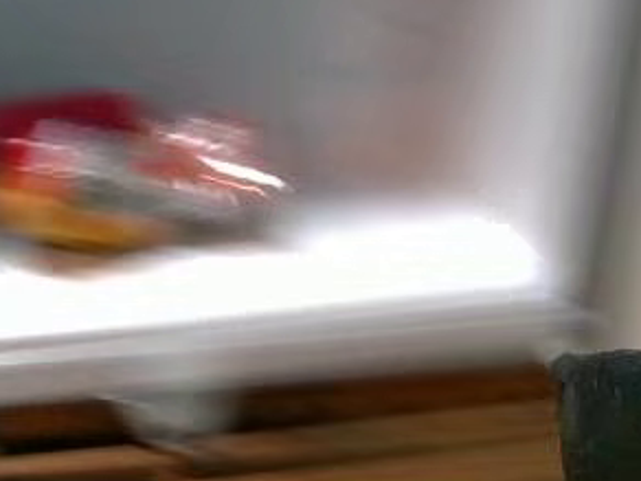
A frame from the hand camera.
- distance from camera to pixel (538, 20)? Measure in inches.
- I'd say 15.8 inches.
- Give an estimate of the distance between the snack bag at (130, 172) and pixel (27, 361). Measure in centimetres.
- roughly 9.8 centimetres
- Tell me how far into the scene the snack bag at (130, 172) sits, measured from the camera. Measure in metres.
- It's 0.391 metres away.
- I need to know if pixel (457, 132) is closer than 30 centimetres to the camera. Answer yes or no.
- No
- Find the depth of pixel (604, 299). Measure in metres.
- I'd estimate 0.395 metres.
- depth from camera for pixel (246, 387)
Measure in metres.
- Close to 0.374 metres.
